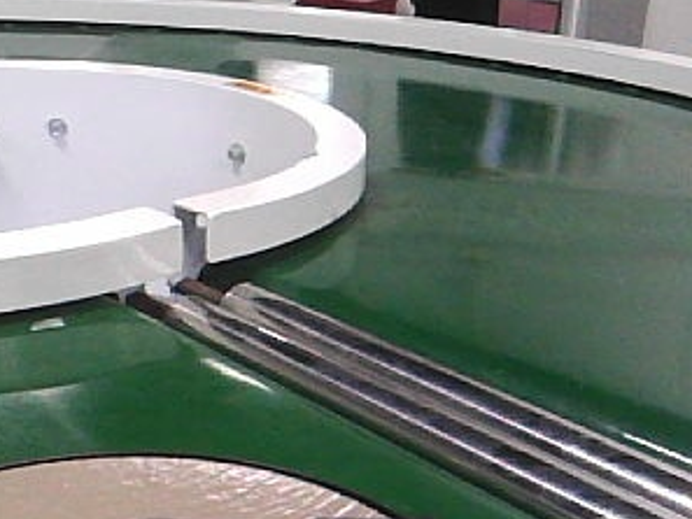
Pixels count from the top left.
For this image, determine the depth of point [245, 226]. [centimeters]
70.6 cm
Which object, point [301, 366] or point [99, 212], has more distance to the camera?
point [99, 212]
Point [387, 352] from point [115, 201], distance (centimeters)?
55.8 cm
quick q: point [387, 352] farther from cam than point [234, 129]? Write 1 for yes and 0 for no.
0
Quick one: depth of point [22, 12] (centimeters)?
152.6 cm
depth from camera for point [115, 201]
[centimeters]
109.3 cm
